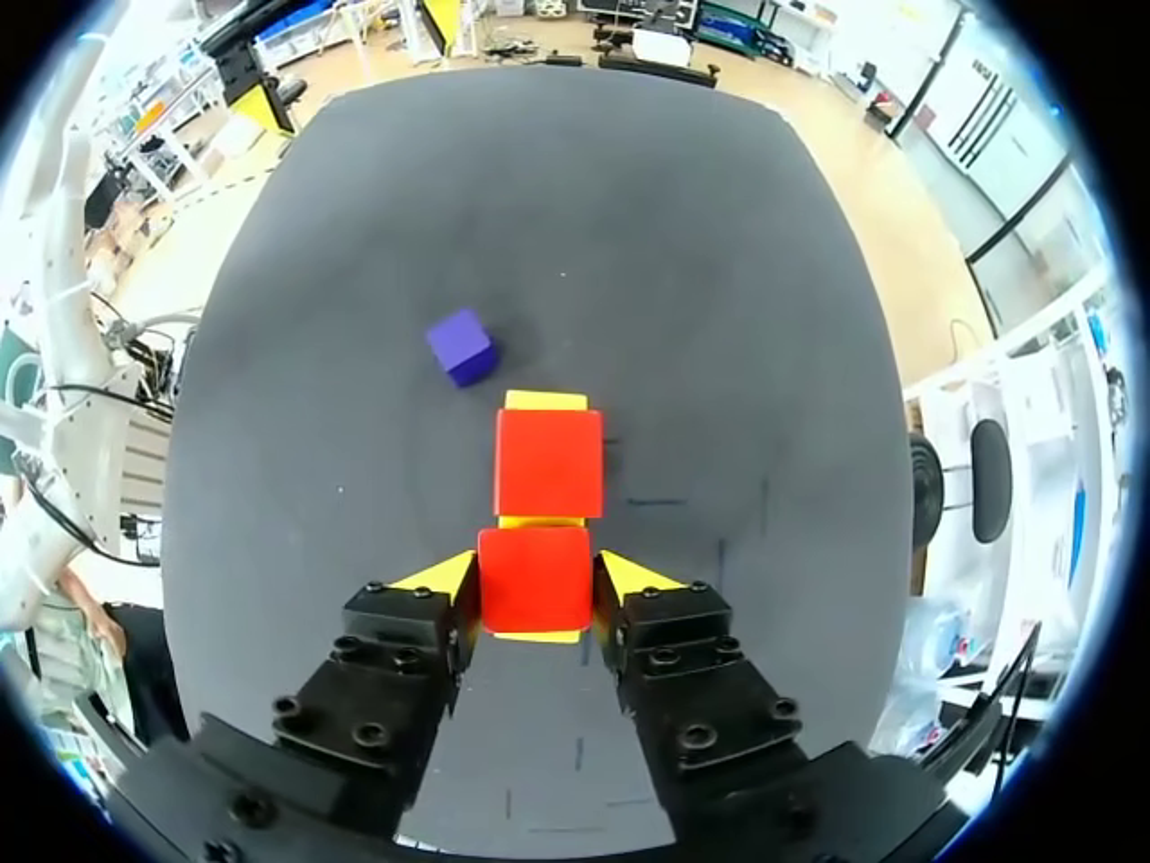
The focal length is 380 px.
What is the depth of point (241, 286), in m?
0.255
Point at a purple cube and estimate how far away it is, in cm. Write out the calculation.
Location: (464, 349)
Endpoints: (439, 363), (487, 334)
Apparent size = √((487 - 439)² + (363 - 334)²) = 56 px
True size ≈ 3.1 cm
Depth = focal length × true size / apparent size = 380 × 3.1 / 56 = 21.0 cm
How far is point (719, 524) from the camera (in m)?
0.213
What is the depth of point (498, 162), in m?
0.284
